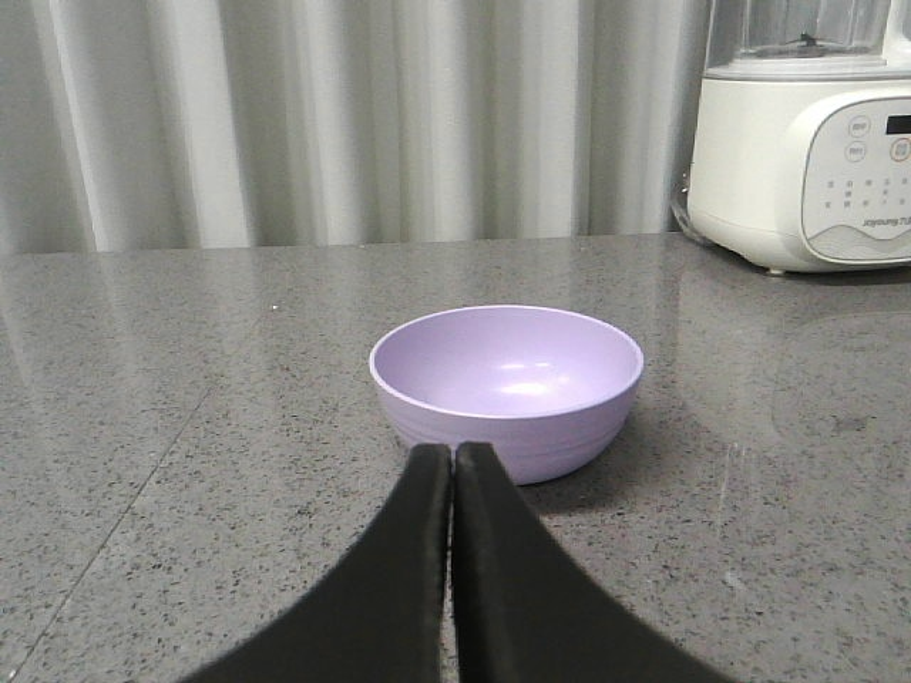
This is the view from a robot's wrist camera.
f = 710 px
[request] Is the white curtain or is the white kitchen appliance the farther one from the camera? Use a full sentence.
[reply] Comparing how far the white curtain and the white kitchen appliance are from the camera, the farther is the white curtain.
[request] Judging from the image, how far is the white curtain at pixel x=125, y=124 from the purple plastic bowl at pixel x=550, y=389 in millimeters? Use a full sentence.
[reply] As the crow flies, the white curtain at pixel x=125, y=124 to the purple plastic bowl at pixel x=550, y=389 is 604 millimeters.
